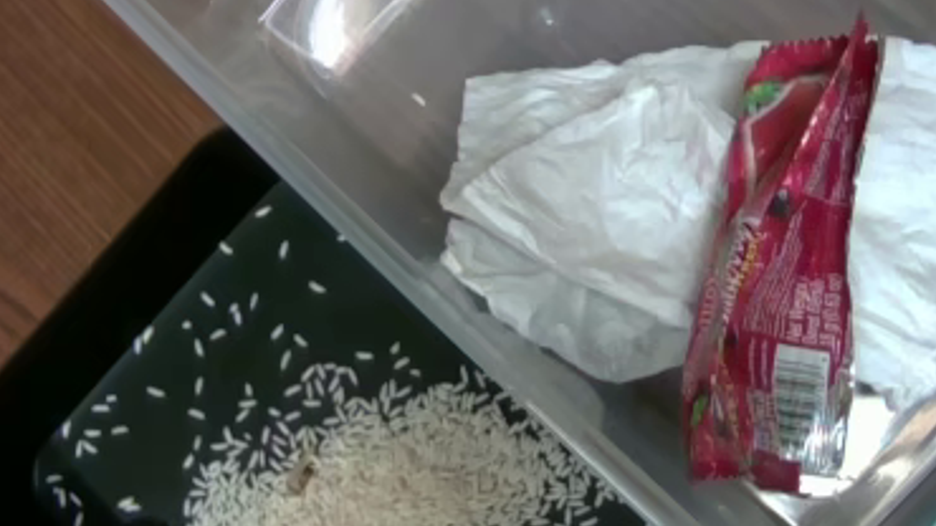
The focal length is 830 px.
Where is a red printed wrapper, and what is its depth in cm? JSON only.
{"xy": [770, 340], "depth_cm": 24.0}
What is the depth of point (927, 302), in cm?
25.2
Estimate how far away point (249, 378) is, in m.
0.309
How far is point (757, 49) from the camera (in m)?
0.277
